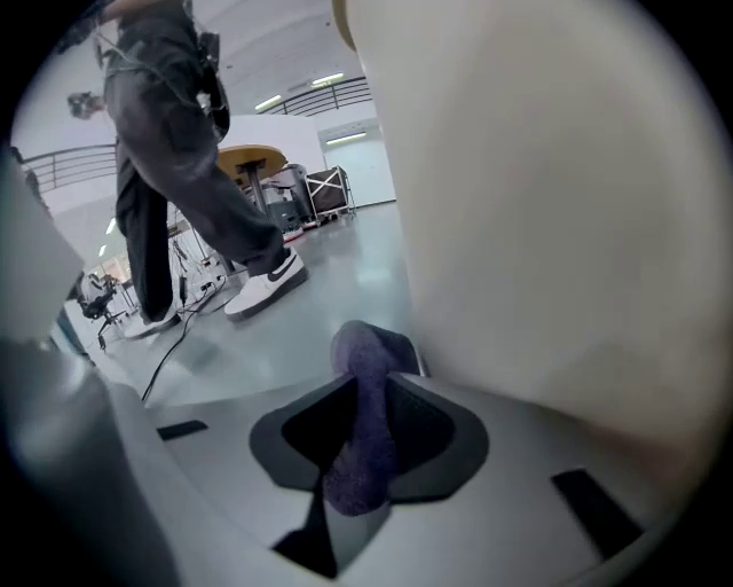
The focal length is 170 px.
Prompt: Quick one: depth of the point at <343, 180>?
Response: I'd say 223.3 centimetres.

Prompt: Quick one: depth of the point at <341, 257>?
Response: I'd say 79.4 centimetres.

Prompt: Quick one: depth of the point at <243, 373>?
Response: I'd say 26.5 centimetres.

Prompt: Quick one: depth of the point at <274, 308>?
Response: I'd say 46.9 centimetres.

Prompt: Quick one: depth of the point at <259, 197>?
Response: I'd say 106.8 centimetres.

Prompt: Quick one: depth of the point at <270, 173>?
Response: I'd say 128.3 centimetres.

